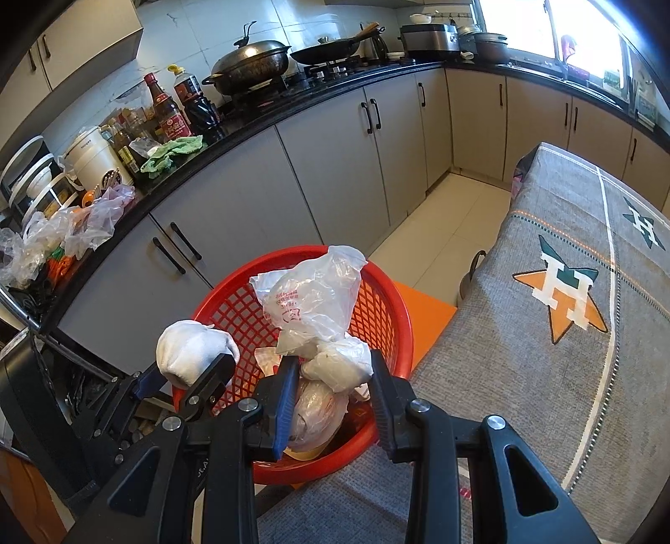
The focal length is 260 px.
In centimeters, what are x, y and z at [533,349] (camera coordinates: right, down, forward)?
(13.8, 4.2, 13.0)

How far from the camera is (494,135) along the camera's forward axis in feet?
3.362

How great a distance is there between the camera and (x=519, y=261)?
0.171m

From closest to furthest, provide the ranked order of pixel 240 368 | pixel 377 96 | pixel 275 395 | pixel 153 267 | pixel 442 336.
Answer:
1. pixel 275 395
2. pixel 442 336
3. pixel 240 368
4. pixel 153 267
5. pixel 377 96

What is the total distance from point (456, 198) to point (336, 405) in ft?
4.958

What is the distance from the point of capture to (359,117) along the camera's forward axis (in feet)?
2.449

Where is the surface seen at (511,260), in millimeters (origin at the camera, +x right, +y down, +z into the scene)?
(151, -24, 174)

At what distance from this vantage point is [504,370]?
12.9 cm

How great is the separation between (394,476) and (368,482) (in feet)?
0.050

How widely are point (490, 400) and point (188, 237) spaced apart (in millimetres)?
650

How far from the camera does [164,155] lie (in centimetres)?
49.3

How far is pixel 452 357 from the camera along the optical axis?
0.476 ft

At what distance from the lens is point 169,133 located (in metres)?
0.518

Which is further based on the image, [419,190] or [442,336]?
[419,190]

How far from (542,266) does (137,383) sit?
33.6cm

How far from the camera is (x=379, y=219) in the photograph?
1.112 metres

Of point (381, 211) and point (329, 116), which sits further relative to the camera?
point (381, 211)

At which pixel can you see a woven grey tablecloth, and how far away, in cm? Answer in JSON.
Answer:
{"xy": [545, 335], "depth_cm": 13.2}
